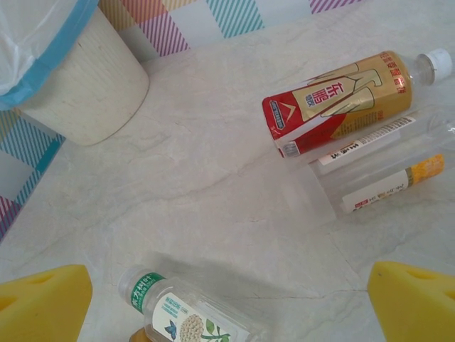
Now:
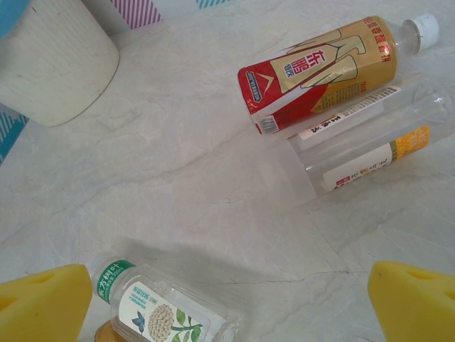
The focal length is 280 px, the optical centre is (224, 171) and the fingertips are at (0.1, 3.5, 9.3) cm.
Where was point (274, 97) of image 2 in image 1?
[296, 124]
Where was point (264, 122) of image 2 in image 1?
[286, 147]
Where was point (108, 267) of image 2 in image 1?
[141, 279]
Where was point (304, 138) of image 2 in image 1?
[324, 163]
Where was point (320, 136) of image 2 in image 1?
[340, 161]
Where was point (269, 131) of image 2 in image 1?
[290, 155]
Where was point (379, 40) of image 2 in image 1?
[394, 73]
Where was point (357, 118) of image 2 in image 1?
[375, 146]
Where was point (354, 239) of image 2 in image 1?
[373, 260]
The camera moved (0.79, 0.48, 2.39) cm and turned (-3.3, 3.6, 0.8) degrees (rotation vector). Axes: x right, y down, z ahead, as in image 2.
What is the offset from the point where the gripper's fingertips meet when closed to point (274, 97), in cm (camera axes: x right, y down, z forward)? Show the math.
Same point in image 1: (296, 124)
Lens distortion: small, but the parallax is too slight for a reliable depth
Depth ≈ 26.1 cm
Right of the camera = (x - centre x) * depth / focal length = (274 - 224) * 26.1 / 280 = 4.7 cm
Down from the camera = (y - centre y) * depth / focal length = (97 - 171) * 26.1 / 280 = -6.9 cm
Offset = (right, down, depth) - fingertips = (4.7, -6.9, 26.1) - (0.1, 3.5, 9.3) = (4.6, -10.4, 16.8) cm
Between the fingers? no
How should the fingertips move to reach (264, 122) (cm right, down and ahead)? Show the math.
Same point in image 1: (286, 147)
Lens distortion: small
Corrected for the turn = (286, 147) rotated by (3.3, -3.6, -0.8) degrees = (268, 130)
Parallax in y = 130 - 122 = 8 px, too small to triangulate
Depth ≈ 28.3 cm
Right of the camera = (x - centre x) * depth / focal length = (264 - 224) * 28.3 / 280 = 4.0 cm
Down from the camera = (y - centre y) * depth / focal length = (122 - 171) * 28.3 / 280 = -5.0 cm
Offset = (right, down, depth) - fingertips = (4.0, -5.0, 28.3) - (0.1, 3.5, 9.3) = (3.9, -8.5, 19.0) cm
Between the fingers? no
